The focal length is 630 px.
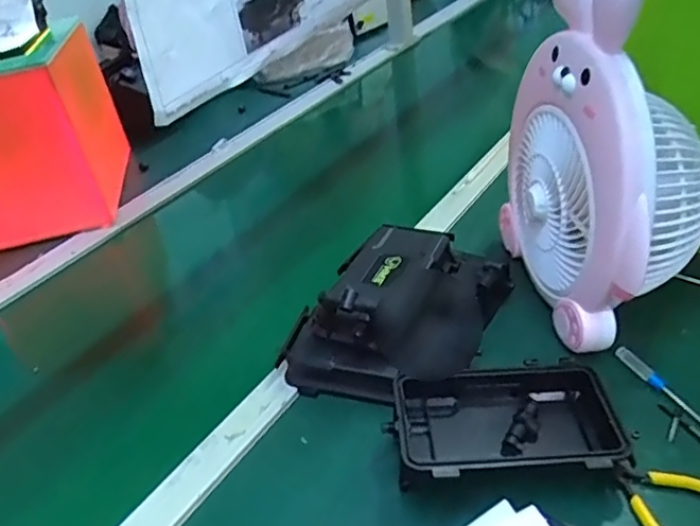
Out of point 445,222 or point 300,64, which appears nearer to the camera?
point 445,222

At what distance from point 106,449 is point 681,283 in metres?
0.855

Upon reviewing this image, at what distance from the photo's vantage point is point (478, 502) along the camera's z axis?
0.491 meters

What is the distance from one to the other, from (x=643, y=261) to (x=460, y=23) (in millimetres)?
1872

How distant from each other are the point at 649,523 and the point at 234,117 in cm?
99.6

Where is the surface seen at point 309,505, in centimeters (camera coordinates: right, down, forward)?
(-3.4, 20.2, 52.7)

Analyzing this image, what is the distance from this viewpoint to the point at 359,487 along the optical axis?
0.527m

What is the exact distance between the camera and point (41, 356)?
3.227 feet

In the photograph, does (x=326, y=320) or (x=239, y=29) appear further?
(x=326, y=320)

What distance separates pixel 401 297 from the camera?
2.040 feet

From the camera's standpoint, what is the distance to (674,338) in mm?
595

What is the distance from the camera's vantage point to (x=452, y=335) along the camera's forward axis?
2.030ft

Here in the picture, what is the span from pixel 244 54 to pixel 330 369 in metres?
0.292

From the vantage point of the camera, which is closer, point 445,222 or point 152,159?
point 445,222

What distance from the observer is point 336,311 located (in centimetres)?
59.3

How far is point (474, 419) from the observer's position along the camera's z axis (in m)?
0.537

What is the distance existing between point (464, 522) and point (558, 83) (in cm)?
38.2

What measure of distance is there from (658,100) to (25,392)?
94.6cm

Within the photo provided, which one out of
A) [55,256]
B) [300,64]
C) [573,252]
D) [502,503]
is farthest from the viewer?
[300,64]

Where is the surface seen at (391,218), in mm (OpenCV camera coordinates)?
(148, -155, 2229)

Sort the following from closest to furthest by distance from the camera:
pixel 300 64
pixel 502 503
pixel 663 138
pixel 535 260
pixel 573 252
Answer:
pixel 502 503 < pixel 663 138 < pixel 573 252 < pixel 535 260 < pixel 300 64

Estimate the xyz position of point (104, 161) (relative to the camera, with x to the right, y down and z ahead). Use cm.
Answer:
(-36.6, -15.1, 94.2)

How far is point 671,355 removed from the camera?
581 mm
